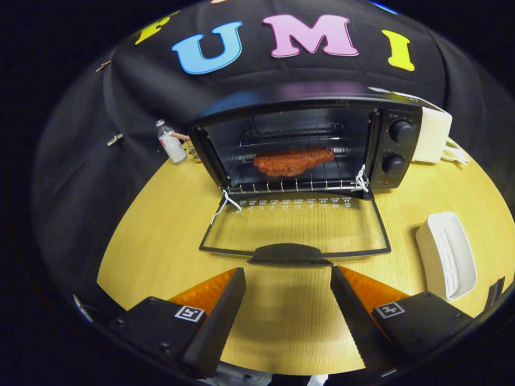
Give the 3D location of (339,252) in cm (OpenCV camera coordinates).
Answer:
(9.9, 8.5, 18.9)

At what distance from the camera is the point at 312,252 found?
0.638 ft

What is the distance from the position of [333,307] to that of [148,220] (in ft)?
1.487

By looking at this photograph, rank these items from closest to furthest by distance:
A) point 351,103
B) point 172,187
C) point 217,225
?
1. point 351,103
2. point 217,225
3. point 172,187

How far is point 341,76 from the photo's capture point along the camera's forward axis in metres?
0.485

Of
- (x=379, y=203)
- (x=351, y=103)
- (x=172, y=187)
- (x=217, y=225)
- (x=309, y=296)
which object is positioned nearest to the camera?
(x=351, y=103)

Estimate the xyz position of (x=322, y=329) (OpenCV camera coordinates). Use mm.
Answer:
(68, 188, 138)

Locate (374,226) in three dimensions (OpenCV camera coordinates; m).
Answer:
(0.172, 0.057, 0.216)

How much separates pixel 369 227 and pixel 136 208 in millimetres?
603

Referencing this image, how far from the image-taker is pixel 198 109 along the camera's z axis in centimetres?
68.7

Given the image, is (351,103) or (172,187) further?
(172,187)

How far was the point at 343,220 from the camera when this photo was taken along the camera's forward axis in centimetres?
24.0

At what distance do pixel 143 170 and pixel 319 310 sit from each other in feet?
3.466

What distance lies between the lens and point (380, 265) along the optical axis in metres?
0.172

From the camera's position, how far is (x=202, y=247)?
26.2cm

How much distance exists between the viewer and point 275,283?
0.205 metres

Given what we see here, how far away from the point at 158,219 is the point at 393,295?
454mm

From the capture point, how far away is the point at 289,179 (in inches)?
11.05

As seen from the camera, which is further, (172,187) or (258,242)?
(172,187)

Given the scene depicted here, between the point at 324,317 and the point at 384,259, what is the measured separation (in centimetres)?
12.2

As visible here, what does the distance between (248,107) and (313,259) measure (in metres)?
0.225

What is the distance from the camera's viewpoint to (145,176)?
0.874 meters

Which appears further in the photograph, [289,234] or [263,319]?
[289,234]
